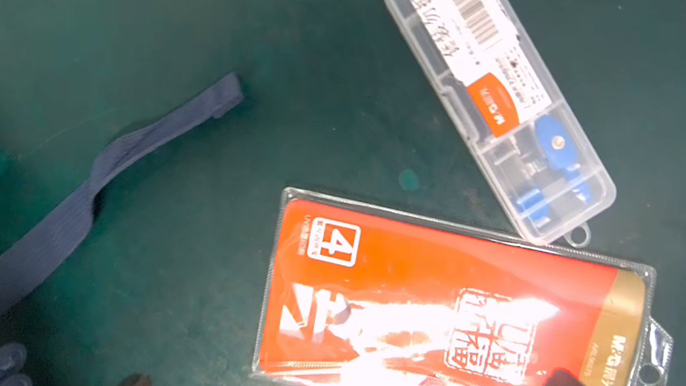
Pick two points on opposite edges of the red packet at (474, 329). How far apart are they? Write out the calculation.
Real size ≈ 18.4 cm
Opposite edges: (266, 283), (665, 372)
Apparent size = √((665 - 266)² + (372 - 283)²) = 409 px
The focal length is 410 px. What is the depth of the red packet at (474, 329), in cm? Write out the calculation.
Distance from the camera = focal length · real size / apparent size = 410 · 18.4 / 409 = 18.4 cm
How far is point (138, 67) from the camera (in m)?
0.204
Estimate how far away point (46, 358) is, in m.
0.213
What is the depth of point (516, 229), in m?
0.183
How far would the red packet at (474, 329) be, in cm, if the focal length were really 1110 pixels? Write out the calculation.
Distance from the camera = focal length · real size / apparent size = 1110 · 18.4 / 409 = 49.9 cm
